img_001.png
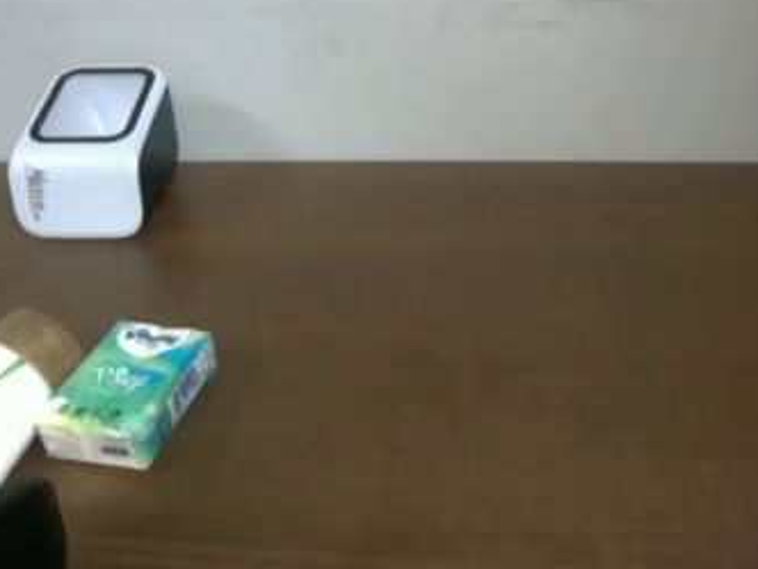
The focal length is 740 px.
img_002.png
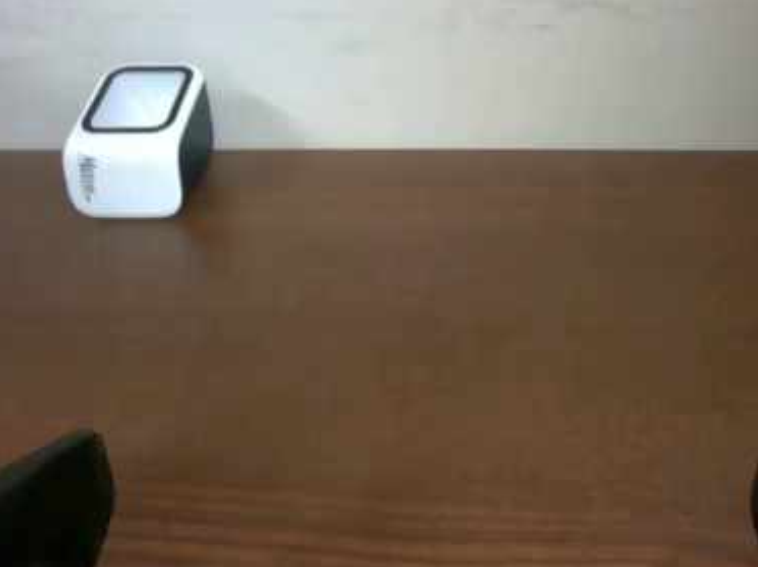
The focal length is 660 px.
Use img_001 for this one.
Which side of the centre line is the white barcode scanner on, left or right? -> left
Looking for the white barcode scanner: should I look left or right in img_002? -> left
